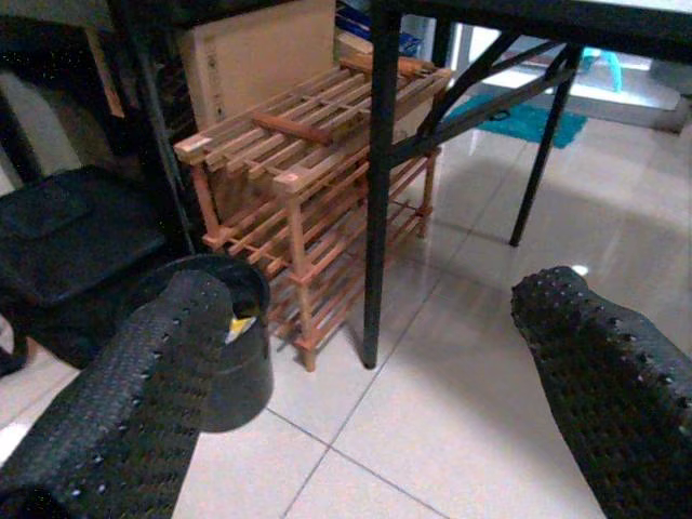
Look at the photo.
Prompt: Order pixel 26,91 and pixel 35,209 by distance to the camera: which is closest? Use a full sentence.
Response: Between pixel 35,209 and pixel 26,91, the nearer to the camera turns out to be pixel 35,209.

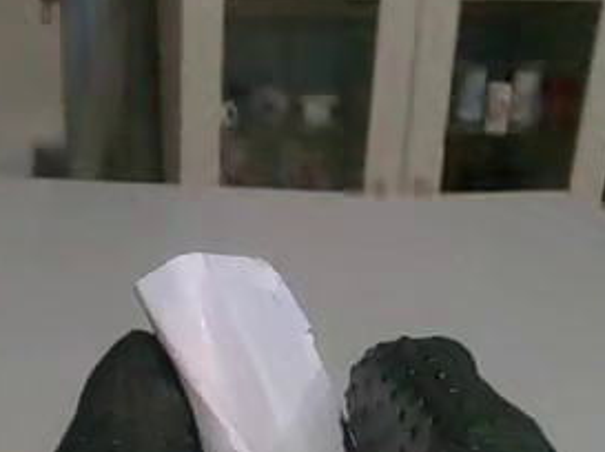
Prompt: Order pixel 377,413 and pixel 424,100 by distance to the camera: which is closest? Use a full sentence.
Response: Between pixel 424,100 and pixel 377,413, the nearer to the camera turns out to be pixel 377,413.

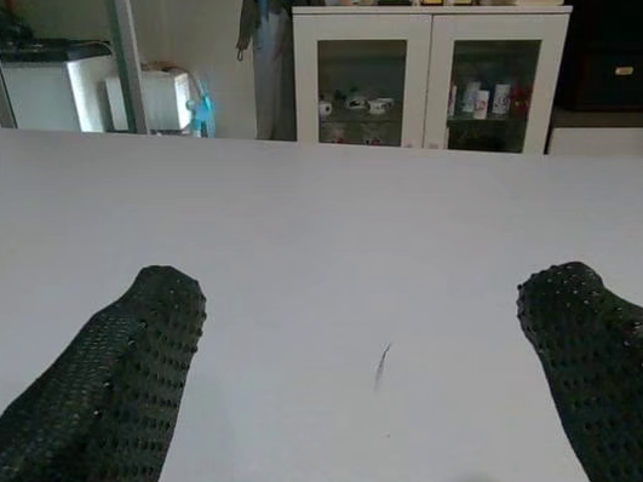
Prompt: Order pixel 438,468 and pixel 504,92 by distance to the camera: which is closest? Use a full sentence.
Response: Between pixel 504,92 and pixel 438,468, the nearer to the camera turns out to be pixel 438,468.

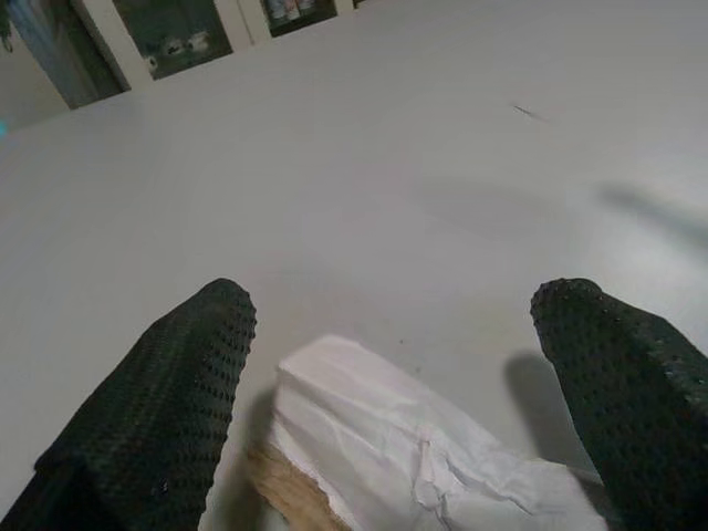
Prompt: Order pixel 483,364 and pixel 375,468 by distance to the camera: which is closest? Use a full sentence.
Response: Between pixel 375,468 and pixel 483,364, the nearer to the camera turns out to be pixel 375,468.

